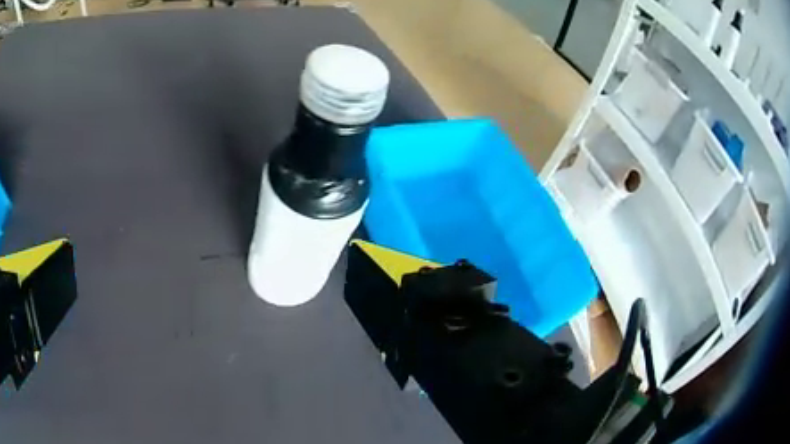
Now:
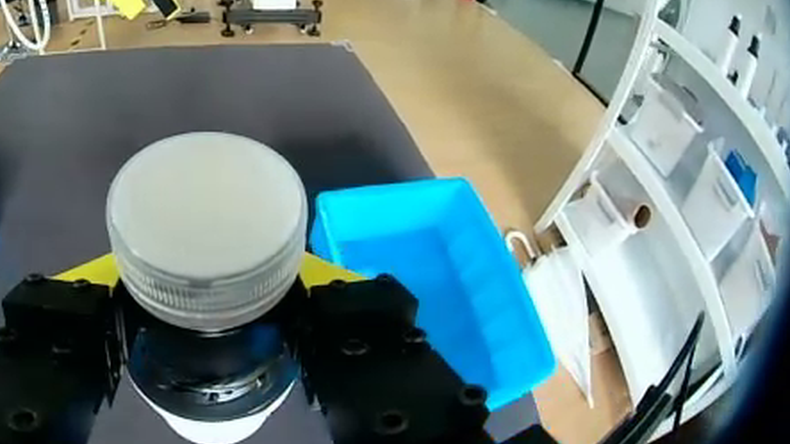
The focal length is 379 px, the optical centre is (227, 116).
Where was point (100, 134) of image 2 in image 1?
[115, 94]
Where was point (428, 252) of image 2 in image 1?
[460, 191]
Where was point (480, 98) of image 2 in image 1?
[464, 71]
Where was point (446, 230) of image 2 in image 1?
[476, 169]
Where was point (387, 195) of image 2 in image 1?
[424, 134]
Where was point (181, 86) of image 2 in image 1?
[192, 45]
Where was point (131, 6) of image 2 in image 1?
out of view
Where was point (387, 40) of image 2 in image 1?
[370, 15]
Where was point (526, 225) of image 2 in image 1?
hidden
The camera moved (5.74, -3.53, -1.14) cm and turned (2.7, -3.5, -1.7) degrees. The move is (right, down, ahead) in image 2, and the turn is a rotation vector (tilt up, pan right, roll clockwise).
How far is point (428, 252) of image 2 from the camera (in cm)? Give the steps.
Same point in image 1: (460, 191)
Lens distortion: too large to triangulate
Estimated depth ≈ 33.2 cm
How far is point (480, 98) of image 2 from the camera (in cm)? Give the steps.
Same point in image 1: (464, 71)
Lens distortion: too large to triangulate
Estimated depth ≈ 193.8 cm
